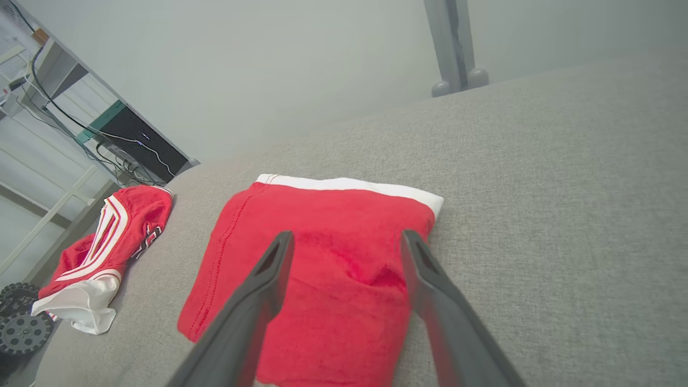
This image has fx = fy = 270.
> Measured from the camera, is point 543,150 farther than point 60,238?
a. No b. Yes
a. No
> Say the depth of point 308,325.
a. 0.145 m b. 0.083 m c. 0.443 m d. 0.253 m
a. 0.145 m
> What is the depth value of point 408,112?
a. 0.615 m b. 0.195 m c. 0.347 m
c. 0.347 m
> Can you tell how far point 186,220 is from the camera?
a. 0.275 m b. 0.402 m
b. 0.402 m
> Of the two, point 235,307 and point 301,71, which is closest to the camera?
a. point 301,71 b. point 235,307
b. point 235,307
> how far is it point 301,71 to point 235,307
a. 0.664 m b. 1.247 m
a. 0.664 m
